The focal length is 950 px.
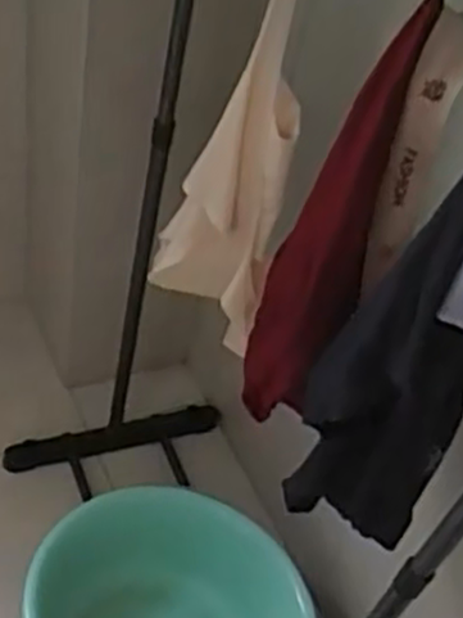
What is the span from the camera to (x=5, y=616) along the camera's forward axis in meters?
1.371

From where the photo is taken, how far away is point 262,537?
4.166 ft

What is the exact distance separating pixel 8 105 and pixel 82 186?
173mm

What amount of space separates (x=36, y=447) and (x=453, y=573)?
0.702 metres

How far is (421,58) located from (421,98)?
2.7 cm

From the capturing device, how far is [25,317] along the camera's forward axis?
1.630m

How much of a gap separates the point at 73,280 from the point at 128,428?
0.872 feet

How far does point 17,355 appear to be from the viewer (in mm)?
1637

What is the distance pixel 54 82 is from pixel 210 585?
2.427 ft

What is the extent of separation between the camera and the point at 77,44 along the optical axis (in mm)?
1334

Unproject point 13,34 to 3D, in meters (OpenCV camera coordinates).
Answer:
(-0.300, -0.373, 1.318)

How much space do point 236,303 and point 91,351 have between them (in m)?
0.556

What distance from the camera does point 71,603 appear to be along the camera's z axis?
1269mm

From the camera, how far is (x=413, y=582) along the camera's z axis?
0.776m

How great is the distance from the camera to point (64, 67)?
1359 millimetres

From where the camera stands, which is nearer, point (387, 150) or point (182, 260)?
point (387, 150)

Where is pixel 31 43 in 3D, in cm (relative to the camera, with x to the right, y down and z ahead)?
(-27.7, -36.3, 132.8)

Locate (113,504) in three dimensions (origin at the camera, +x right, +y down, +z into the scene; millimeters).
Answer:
(-163, 270, 1281)

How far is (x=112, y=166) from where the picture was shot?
150.2 centimetres
